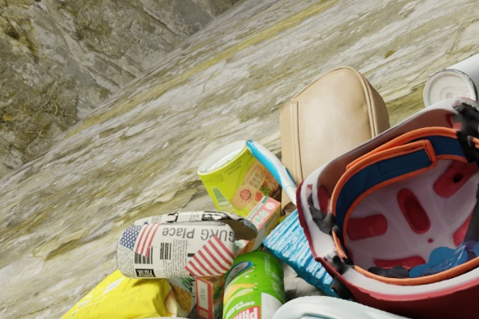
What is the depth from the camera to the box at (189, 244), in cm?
85.5
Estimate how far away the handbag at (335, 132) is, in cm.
95.4
